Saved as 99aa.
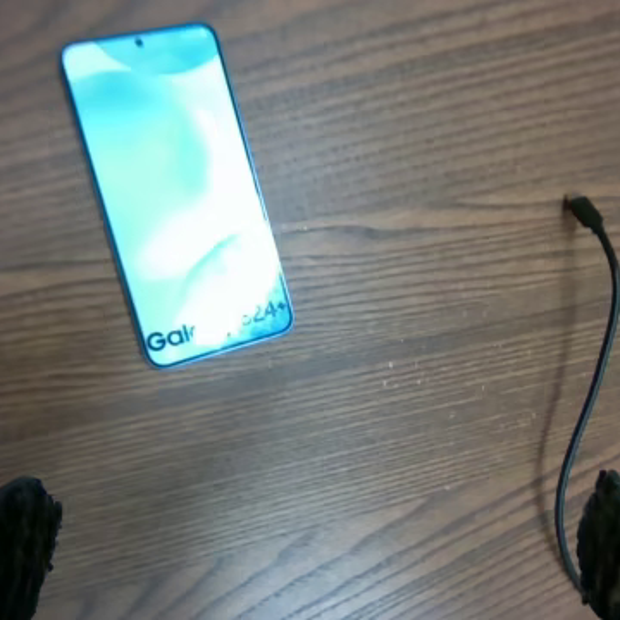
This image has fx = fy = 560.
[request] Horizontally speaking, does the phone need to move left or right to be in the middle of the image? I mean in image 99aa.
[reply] right
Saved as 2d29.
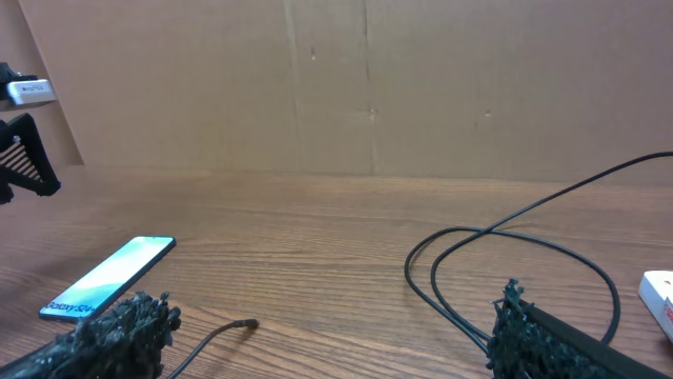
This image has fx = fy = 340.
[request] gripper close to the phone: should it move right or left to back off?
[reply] right
